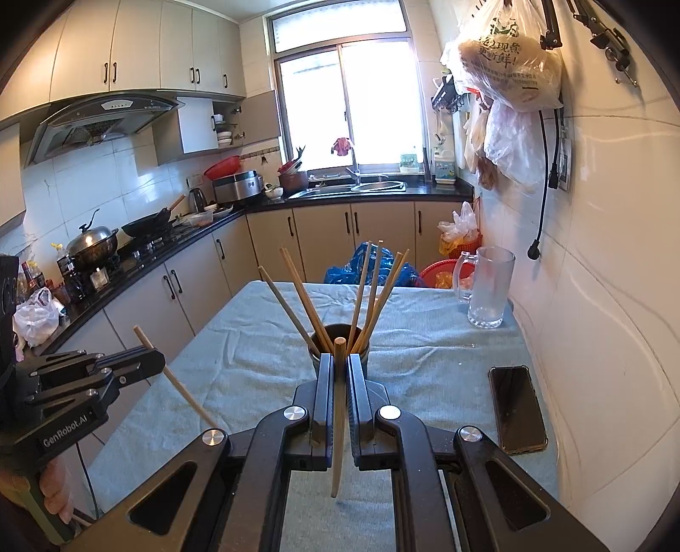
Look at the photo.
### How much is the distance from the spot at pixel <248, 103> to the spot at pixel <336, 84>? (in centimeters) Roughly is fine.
75 cm

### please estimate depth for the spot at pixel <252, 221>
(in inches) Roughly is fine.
65 in

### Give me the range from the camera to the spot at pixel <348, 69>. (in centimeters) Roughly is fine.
147 cm

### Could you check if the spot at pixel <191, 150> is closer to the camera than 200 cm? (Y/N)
Y

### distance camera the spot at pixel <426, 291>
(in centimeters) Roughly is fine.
61 cm

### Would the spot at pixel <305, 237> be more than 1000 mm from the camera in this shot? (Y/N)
Y

